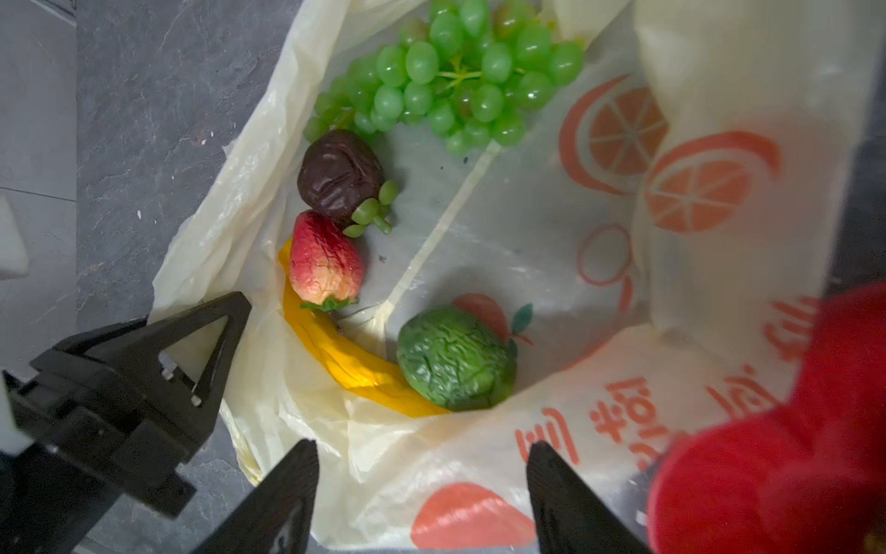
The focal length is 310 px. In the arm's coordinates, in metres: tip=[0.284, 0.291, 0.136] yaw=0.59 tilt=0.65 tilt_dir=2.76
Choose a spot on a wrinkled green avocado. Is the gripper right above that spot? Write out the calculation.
Wrinkled green avocado: at (457, 362)
Spot straight below the gripper: (476, 385)
Error right in the image ≈ -0.010 m
Error up in the image ≈ 0.012 m
Image right, in the arm's axes = (cos(yaw), sin(yaw)) = (cos(0.59), sin(0.59)) = (0.831, 0.556)
Image up, in the arm's axes = (-sin(yaw), cos(yaw)) = (-0.556, 0.831)
Move = error right × image right + error up × image up = -0.010 × (0.831, 0.556) + 0.012 × (-0.556, 0.831) = (-0.015, 0.004) m
Target = tip + move = (0.284, 0.291) + (-0.015, 0.004) = (0.269, 0.295) m
Length of the move = √((-0.015)² + 0.004²) = 0.016 m
Lined up (within 0.02 m)? 0.016 < 0.02, so yes
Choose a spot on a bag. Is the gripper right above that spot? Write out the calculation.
Bag: at (635, 241)
Spot straight below the gripper: (476, 385)
Error right in the image ≈ 0.084 m
Error up in the image ≈ 0.073 m
Image right, in the arm's axes = (cos(yaw), sin(yaw)) = (cos(0.59), sin(0.59)) = (0.831, 0.556)
Image up, in the arm's axes = (-sin(yaw), cos(yaw)) = (-0.556, 0.831)
Move = error right × image right + error up × image up = 0.084 × (0.831, 0.556) + 0.073 × (-0.556, 0.831) = (0.029, 0.107) m
Target = tip + move = (0.284, 0.291) + (0.029, 0.107) = (0.313, 0.398) m
Length of the move = √(0.029² + 0.107²) = 0.111 m
Lined up (within 0.02 m)? 0.111 ≥ 0.02, so no
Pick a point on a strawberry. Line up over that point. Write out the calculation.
Strawberry: at (324, 256)
Spot straight below the gripper: (476, 385)
Error right in the image ≈ -0.104 m
Error up in the image ≈ 0.071 m
Image right, in the arm's axes = (cos(yaw), sin(yaw)) = (cos(0.59), sin(0.59)) = (0.831, 0.556)
Image up, in the arm's axes = (-sin(yaw), cos(yaw)) = (-0.556, 0.831)
Move = error right × image right + error up × image up = -0.104 × (0.831, 0.556) + 0.071 × (-0.556, 0.831) = (-0.126, 0.001) m
Target = tip + move = (0.284, 0.291) + (-0.126, 0.001) = (0.158, 0.292) m
Length of the move = √((-0.126)² + 0.001²) = 0.126 m
Lined up to begin with (within 0.02 m)? 0.126 ≥ 0.02, so no
